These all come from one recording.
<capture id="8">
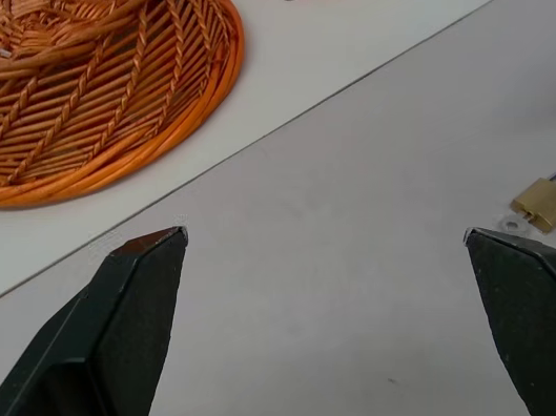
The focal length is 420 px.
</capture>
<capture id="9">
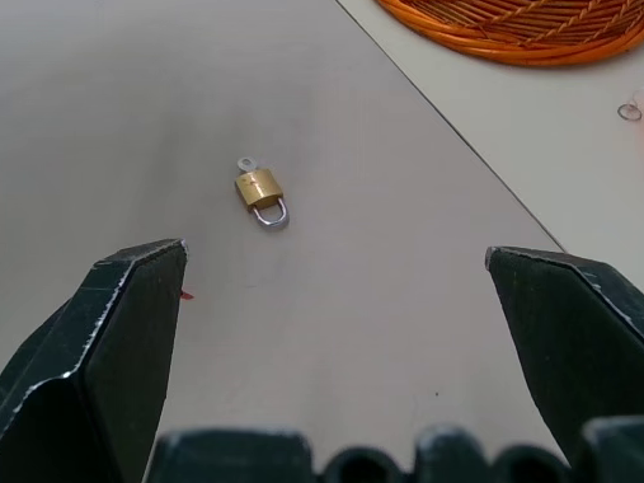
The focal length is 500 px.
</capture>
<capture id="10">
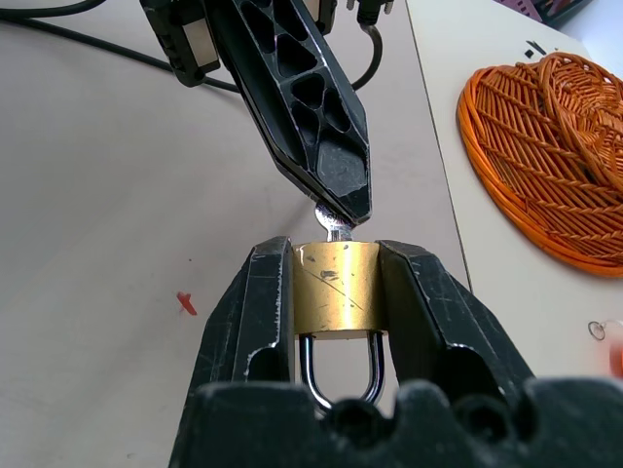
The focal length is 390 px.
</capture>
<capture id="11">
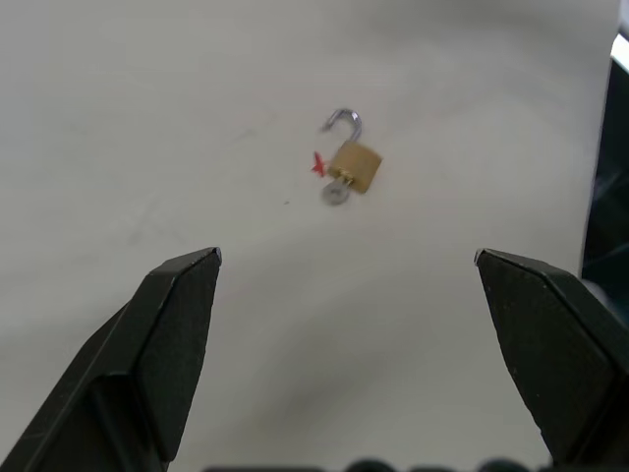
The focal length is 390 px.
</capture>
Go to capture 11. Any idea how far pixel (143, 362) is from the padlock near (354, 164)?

16.6cm.

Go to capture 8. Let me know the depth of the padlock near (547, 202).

21.4cm.

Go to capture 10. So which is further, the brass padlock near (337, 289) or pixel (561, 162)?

Pixel (561, 162).

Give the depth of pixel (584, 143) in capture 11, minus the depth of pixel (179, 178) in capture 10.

4.6cm.

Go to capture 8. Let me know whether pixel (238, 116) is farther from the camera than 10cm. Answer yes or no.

Yes.

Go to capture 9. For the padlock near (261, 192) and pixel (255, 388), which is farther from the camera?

The padlock near (261, 192).

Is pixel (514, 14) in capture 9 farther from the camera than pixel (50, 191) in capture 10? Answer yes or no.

Yes.

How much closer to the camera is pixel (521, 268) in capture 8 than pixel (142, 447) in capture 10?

9.6cm.

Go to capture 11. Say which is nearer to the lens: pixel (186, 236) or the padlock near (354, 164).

Pixel (186, 236).

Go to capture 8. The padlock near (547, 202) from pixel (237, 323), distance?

17.5cm.

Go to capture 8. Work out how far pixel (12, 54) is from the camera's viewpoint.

26.7cm.

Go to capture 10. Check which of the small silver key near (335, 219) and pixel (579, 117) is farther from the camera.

Pixel (579, 117).

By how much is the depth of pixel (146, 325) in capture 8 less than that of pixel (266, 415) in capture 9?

15.2cm.

